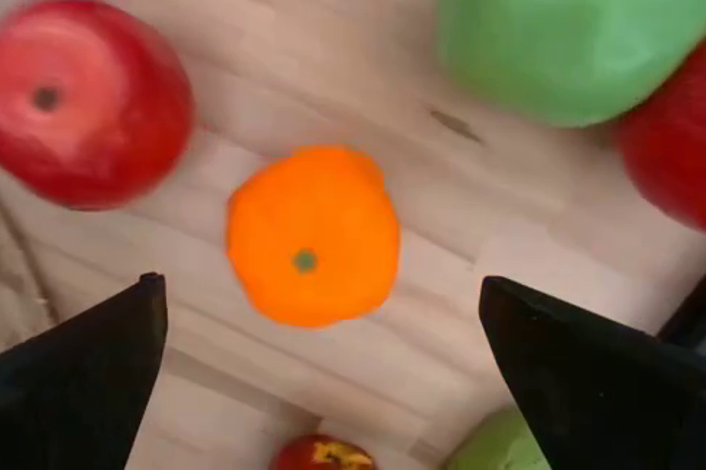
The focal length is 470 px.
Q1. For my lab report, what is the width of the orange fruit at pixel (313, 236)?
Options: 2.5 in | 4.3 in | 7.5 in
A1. 2.5 in

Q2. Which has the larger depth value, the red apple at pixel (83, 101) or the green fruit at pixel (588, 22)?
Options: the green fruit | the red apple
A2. the red apple

